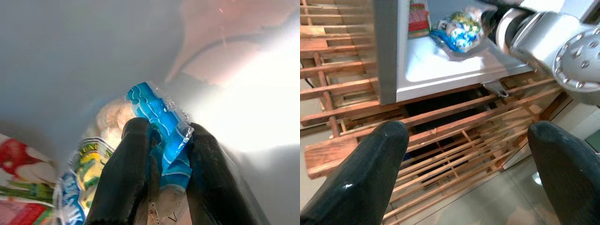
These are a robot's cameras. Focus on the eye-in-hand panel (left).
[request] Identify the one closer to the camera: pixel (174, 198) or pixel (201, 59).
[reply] pixel (174, 198)
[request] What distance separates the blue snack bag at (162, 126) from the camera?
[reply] 8.2 cm
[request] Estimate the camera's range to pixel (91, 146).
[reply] 12.4 cm
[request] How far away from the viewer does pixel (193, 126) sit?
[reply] 8.2 cm
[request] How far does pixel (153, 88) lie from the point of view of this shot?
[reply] 10.5 cm
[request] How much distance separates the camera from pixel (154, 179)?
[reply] 7.3 cm
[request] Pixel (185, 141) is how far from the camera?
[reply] 7.0 cm
